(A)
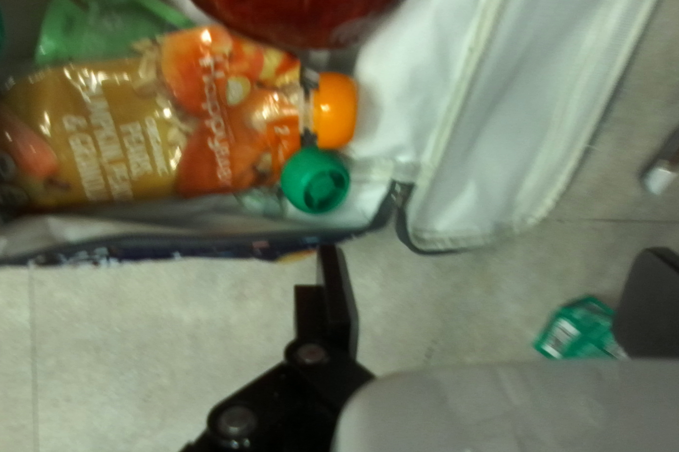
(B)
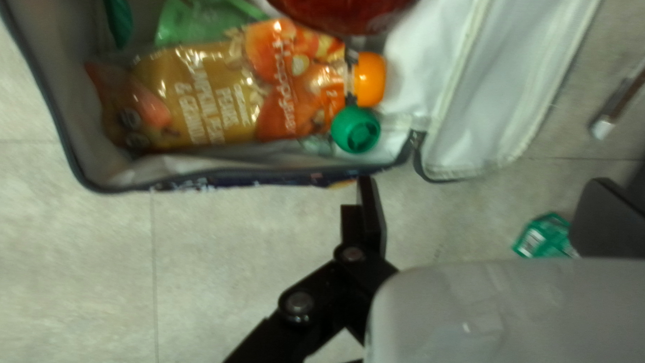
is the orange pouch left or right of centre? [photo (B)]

left

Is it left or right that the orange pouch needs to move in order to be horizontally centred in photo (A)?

right

